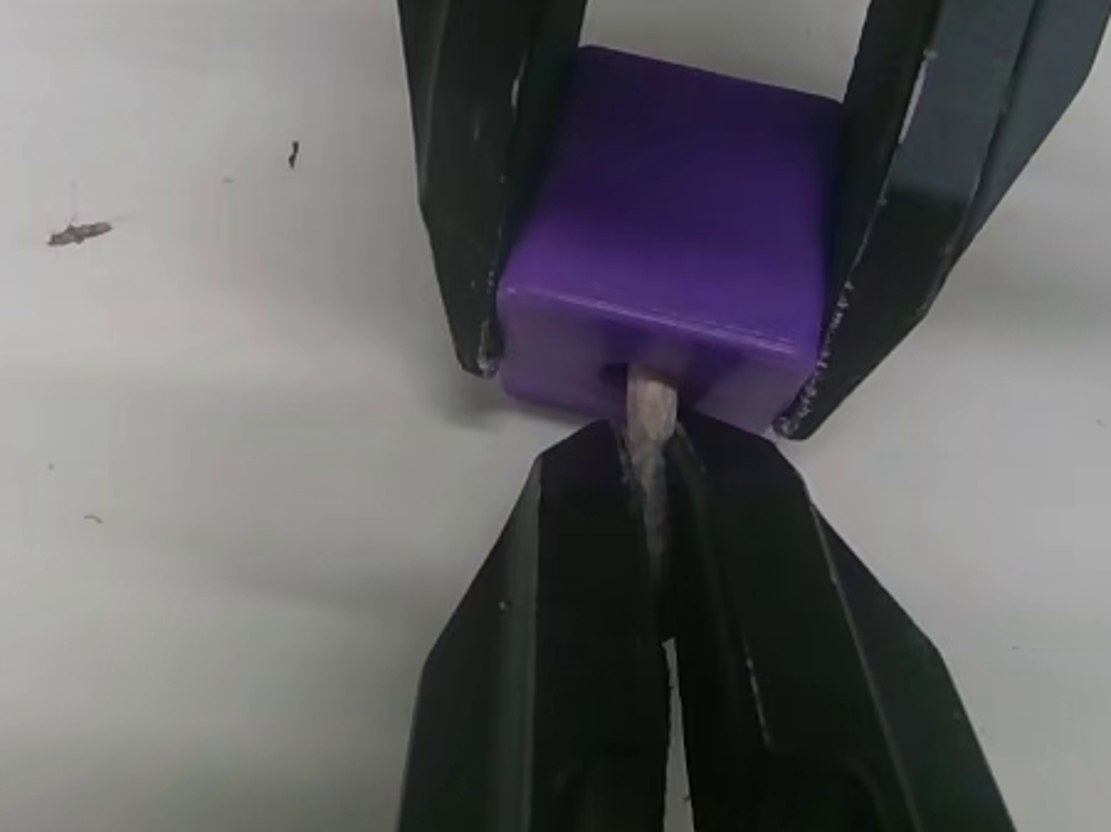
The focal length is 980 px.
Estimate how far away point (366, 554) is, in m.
0.10
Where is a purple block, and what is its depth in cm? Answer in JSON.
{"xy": [670, 250], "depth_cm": 8.6}
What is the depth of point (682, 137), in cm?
9.1
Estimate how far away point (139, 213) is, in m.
0.12
